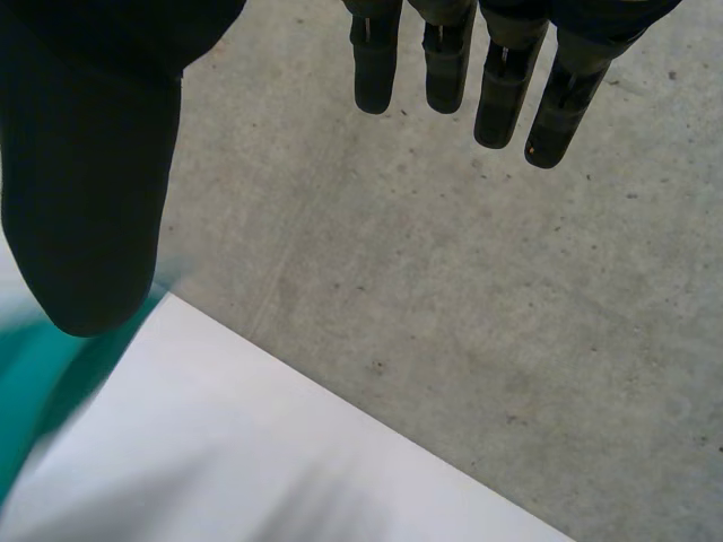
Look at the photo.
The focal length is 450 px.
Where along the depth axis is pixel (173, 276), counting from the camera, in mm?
767 mm

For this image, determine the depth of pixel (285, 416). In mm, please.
577 mm

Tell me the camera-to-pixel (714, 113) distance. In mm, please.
537 mm

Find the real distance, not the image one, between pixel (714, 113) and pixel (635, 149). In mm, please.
92 mm

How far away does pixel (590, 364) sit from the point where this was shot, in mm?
595 mm

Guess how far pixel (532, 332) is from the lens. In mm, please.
612 mm

